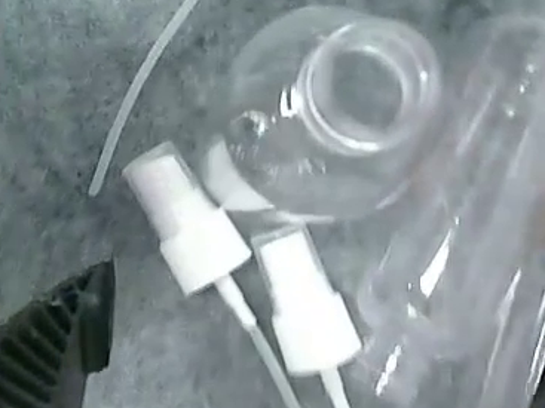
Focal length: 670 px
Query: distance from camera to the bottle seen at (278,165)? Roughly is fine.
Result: Roughly 8 in.
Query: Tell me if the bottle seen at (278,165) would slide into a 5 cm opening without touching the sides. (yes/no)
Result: No.
